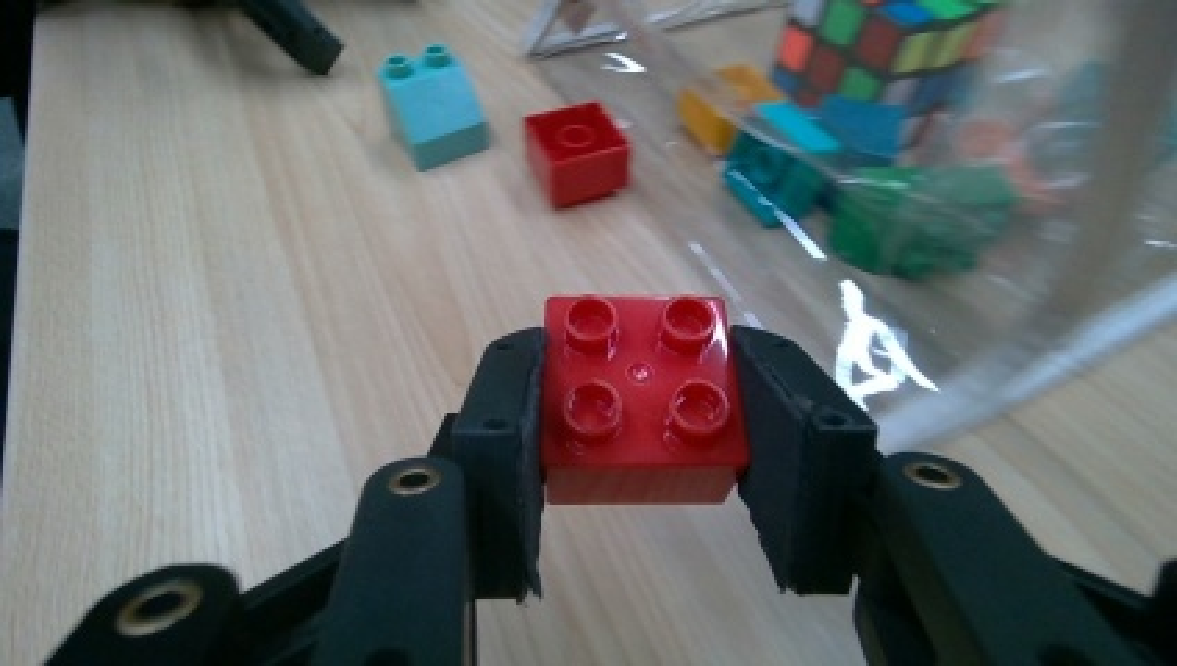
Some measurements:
1. narrower than 0.07 m, the teal block at 434,109?
[A] No
[B] Yes
B
